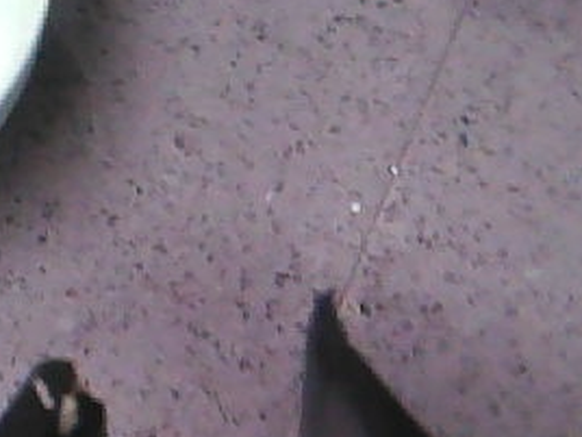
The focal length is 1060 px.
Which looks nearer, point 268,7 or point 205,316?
point 205,316

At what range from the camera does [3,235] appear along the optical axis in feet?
0.865

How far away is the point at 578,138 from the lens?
0.930 feet

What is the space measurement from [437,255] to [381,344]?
0.089ft

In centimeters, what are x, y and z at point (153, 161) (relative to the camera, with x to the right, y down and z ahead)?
(-3.6, -1.5, 27.2)

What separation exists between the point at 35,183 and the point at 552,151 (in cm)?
13.3

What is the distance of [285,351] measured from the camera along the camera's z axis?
26.1 centimetres

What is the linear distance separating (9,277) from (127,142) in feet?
0.150

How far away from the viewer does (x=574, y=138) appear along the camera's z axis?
11.16 inches

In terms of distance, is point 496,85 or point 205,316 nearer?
point 205,316

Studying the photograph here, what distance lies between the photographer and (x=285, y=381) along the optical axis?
259 mm

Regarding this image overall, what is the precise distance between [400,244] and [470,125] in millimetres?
38

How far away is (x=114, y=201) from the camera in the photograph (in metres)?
0.269

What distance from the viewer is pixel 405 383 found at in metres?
0.261

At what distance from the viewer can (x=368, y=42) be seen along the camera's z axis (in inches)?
11.31

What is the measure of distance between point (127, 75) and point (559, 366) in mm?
130

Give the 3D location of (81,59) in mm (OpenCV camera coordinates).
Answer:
(-56, -42, 280)

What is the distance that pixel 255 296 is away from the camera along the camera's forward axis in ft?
0.866

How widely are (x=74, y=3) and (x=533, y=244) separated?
0.446 ft

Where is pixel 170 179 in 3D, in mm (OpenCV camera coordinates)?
(-31, -10, 271)
